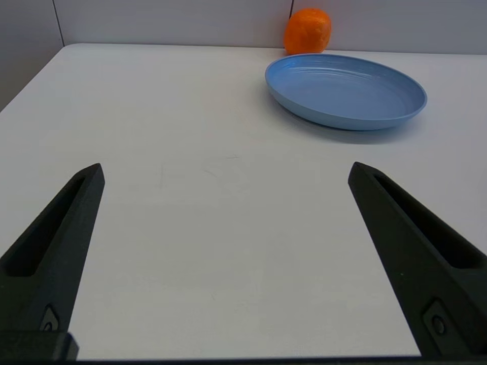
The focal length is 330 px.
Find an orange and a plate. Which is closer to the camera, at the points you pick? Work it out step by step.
Orange: at (308, 29), depth: about 50.6 cm
Plate: at (346, 93), depth: about 44.8 cm
Compare the depths: 44.8 < 50.6
Answer: plate
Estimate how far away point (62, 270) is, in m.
0.079
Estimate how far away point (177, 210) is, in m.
0.277
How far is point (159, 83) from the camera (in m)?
0.464
